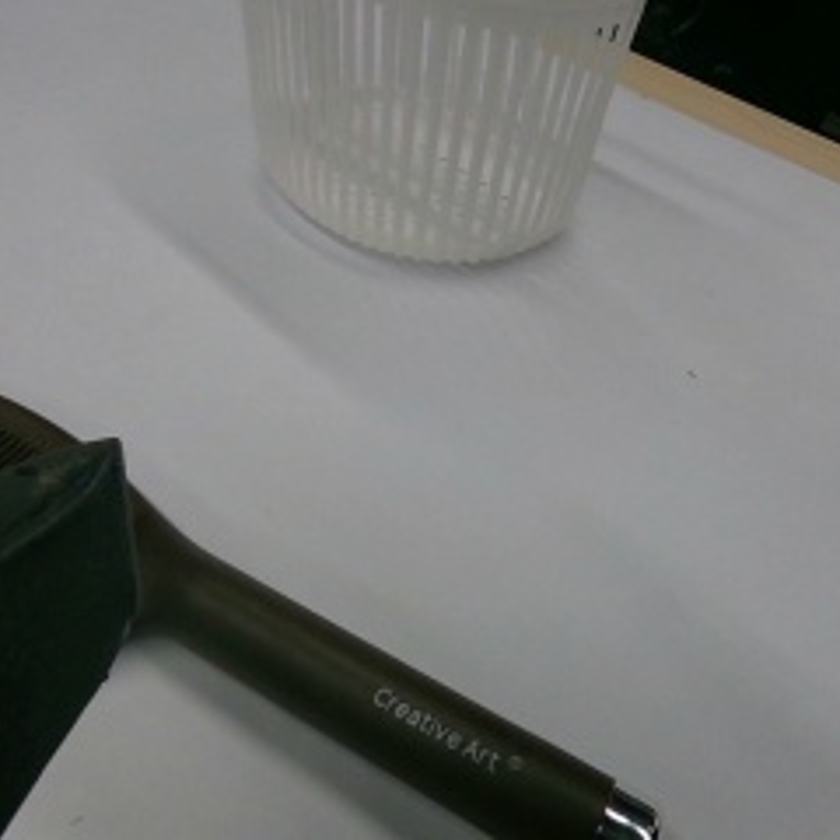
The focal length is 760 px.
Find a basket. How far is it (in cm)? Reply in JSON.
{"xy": [439, 120], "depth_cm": 21.8}
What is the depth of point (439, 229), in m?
0.246
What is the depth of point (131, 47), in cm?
36.2
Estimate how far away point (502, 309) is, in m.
0.251
